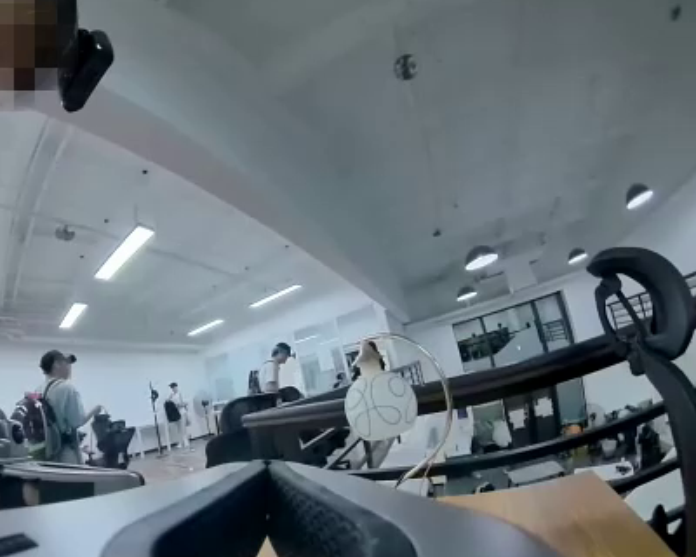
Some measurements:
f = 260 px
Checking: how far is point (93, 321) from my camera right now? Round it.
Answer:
3.8m.
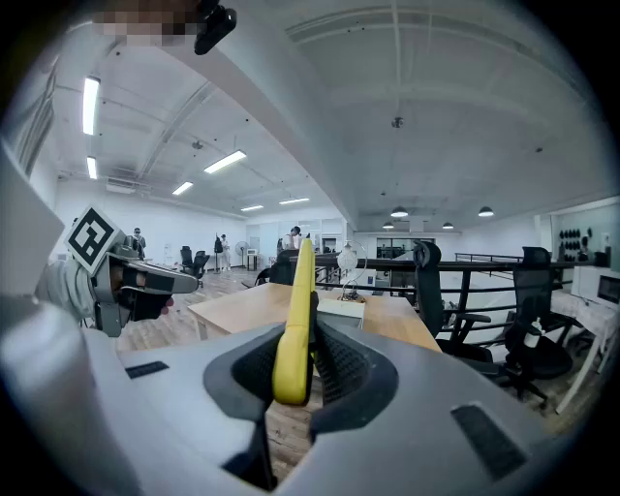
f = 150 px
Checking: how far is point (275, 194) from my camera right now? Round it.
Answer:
5.6m.
